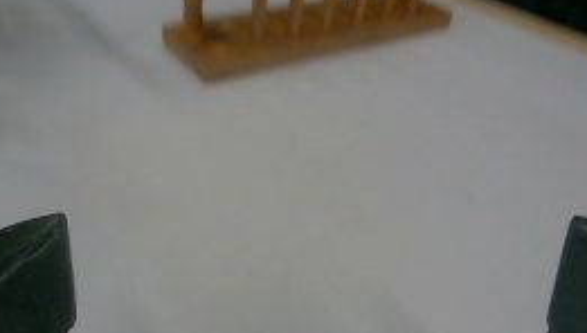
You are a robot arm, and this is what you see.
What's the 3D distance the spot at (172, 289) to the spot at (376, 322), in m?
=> Looks like 0.080 m.
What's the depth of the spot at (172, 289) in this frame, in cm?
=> Around 18.7 cm.
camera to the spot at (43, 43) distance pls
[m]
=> I'd estimate 0.346 m.
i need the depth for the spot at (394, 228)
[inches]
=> It's about 9.1 in away.
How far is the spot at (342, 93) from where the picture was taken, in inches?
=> Around 13.0 in.
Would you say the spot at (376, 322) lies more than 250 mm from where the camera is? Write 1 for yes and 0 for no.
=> 0
